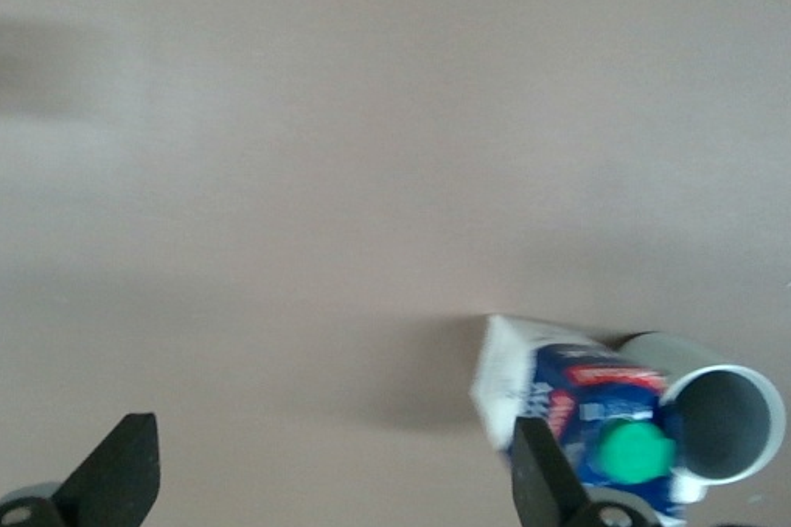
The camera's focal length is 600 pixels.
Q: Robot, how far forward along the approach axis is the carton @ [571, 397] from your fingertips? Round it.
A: 16 cm
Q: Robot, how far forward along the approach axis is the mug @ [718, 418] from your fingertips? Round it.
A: 28 cm
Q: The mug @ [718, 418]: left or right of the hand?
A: Right
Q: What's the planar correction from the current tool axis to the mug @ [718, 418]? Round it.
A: Right by 27 cm, then down by 11 cm
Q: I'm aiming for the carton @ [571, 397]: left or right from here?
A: Right
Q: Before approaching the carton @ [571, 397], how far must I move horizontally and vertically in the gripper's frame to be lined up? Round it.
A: Right by 12 cm, then down by 4 cm
